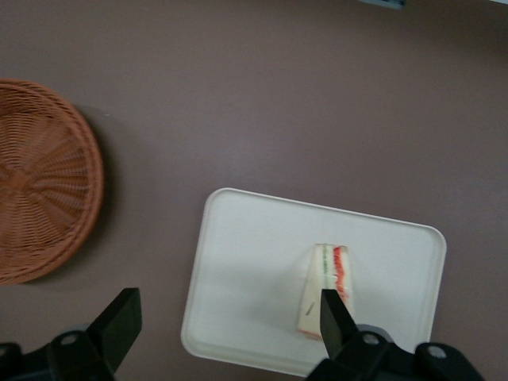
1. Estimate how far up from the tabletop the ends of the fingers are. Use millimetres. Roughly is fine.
The drop is 321 mm.
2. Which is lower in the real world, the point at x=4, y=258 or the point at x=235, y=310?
The point at x=235, y=310 is lower.
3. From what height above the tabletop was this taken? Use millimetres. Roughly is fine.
The camera is at 485 mm.
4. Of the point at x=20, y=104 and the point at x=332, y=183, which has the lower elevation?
It's the point at x=332, y=183.
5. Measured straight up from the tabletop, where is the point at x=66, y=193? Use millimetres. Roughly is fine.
It's 15 mm up.
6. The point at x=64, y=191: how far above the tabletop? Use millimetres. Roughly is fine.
Its height is 15 mm.
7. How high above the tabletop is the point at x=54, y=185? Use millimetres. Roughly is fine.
Its height is 16 mm.
